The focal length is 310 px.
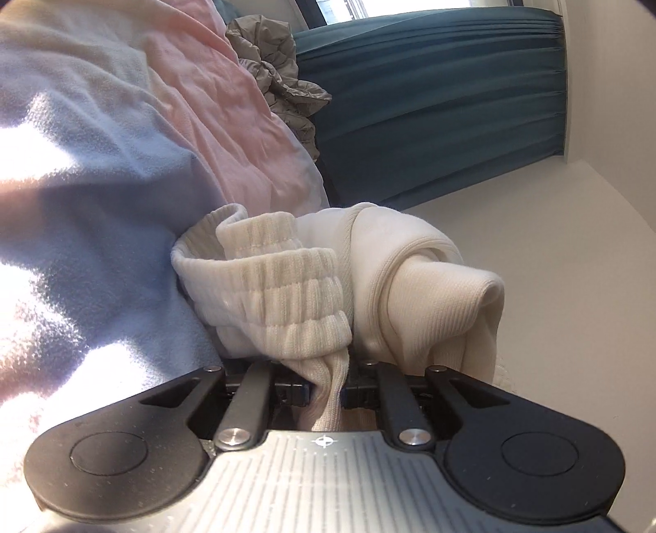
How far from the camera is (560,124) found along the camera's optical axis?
1490 mm

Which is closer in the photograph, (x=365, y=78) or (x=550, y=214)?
(x=365, y=78)

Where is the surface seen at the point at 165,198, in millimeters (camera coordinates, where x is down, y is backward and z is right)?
(-34, -123, -71)

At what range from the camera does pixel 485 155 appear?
1.679 m

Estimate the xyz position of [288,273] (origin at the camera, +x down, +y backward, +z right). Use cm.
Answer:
(0.0, -9.8, -1.1)

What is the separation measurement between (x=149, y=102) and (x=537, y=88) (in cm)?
213.3

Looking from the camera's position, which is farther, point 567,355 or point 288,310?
point 567,355

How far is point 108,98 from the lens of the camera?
95 millimetres

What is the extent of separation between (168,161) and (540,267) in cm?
169.8

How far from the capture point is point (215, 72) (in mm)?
246

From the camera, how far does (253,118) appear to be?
32.4 centimetres

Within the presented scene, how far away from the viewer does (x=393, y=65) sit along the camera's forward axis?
47.88 inches

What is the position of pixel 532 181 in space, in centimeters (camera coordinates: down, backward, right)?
(-61.8, -164.8, 139.2)

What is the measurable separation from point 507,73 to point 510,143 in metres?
0.507

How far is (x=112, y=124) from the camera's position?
9.6 centimetres

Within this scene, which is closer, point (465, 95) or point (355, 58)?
point (355, 58)

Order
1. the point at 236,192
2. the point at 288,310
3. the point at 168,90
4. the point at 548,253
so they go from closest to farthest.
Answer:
the point at 288,310 → the point at 168,90 → the point at 236,192 → the point at 548,253

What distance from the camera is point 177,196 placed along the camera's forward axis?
0.429ft

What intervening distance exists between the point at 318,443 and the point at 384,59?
5.159 ft

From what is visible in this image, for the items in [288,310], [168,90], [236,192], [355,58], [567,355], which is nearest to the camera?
[288,310]

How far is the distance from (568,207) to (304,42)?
1.737m

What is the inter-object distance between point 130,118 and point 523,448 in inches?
7.35

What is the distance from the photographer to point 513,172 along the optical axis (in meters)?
1.760
